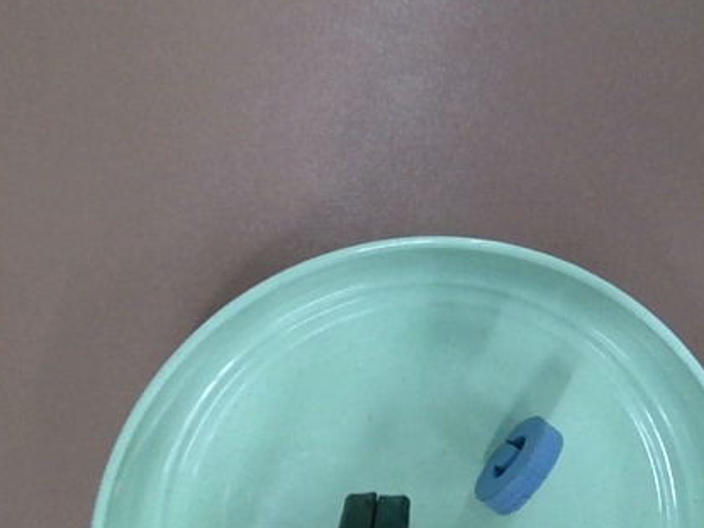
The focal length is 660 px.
[request] Depth to the spot at pixel (122, 269), please. Reply in plain English.
[reply] From the viewpoint of this photo, the spot at pixel (122, 269) is 21.3 centimetres away.
[request] Guess how far the spot at pixel (226, 219) is from the lens. Reply in plain English.
[reply] The camera's distance to the spot at pixel (226, 219) comes out to 21.1 centimetres.
[request] Camera distance of the mint green plate located at (297, 376)? Reply in plain English.
[reply] The depth of the mint green plate located at (297, 376) is 20.8 centimetres.
[request] The blue round letter located at (518, 466) is how far from the camera? Reply in plain English.
[reply] The blue round letter located at (518, 466) lies at roughly 18.7 centimetres from the camera.
[request] Please report the distance between the lens and the spot at pixel (280, 28). Reply in plain English.
[reply] Judging by eye, the spot at pixel (280, 28) is 20.7 centimetres from the camera.
[request] What's the spatial distance between the blue round letter located at (518, 466) and the mint green plate located at (297, 376)? Reply in plain English.
[reply] Straight-line distance, the blue round letter located at (518, 466) to the mint green plate located at (297, 376): 7.3 centimetres.
[request] Is the spot at pixel (195, 262) more than 10 centimetres from where the picture was taken?
[reply] Yes.
